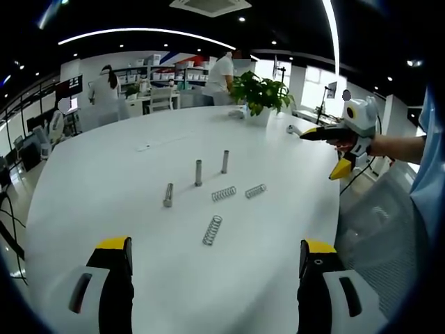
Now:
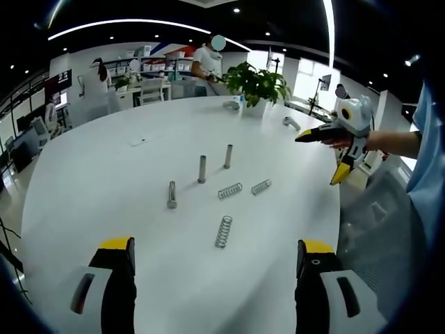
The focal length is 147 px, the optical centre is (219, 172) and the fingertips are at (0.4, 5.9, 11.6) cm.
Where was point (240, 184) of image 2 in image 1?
[235, 187]
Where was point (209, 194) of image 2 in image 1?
[204, 196]
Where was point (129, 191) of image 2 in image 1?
[131, 191]
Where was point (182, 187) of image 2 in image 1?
[179, 189]
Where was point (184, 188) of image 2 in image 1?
[181, 190]
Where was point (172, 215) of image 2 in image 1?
[168, 214]
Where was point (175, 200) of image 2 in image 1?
[171, 200]
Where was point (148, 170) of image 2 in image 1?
[150, 173]
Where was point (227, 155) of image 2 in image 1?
[224, 161]
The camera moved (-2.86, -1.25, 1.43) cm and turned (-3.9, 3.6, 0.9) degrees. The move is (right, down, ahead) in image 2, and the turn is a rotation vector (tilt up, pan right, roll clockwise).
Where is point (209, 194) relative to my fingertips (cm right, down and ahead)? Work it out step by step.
Same point in image 1: (204, 196)
Lens distortion: small
Corrected for the turn = (204, 196) rotated by (3.9, -3.6, -0.9) degrees = (195, 186)
Parallax in x = 195 - 209 = -14 px
Pixels from centre = 195 - 219 = -24 px
Depth = (focal length × move right - pixels from centre × move ahead) / parallax = (147 × (-2.86) - (-24) × 1.43) / (-14) = (-420.42 - (-34.32)) / (-14) = -386.1 / (-14) = 27.6 cm
Right of the camera = (x - centre x) × depth / focal length = (209 - 219) × 27.6 / 147 = -1.9 cm
Down from the camera = (y - centre y) × depth / focal length = (194 - 172) × 27.6 / 147 = 4.1 cm
From the fingertips = (right, down, depth) - fingertips = (-1.9, 4.1, 27.6) - (0.4, 5.9, 11.6) = (-2.3, -1.8, 16.0) cm
Is that point where the fingertips would close? no
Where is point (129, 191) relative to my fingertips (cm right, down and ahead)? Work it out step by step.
Same point in image 1: (131, 191)
Lens distortion: too large to triangulate
Depth ≈ 24.9 cm
Right of the camera ≈ -17.5 cm
Down from the camera ≈ 3.7 cm
From the fingertips = (right, down, depth) - fingertips = (-17.5, 3.7, 24.9) - (0.4, 5.9, 11.6) = (-17.9, -2.2, 13.3) cm
Is that point where the fingertips would close? no
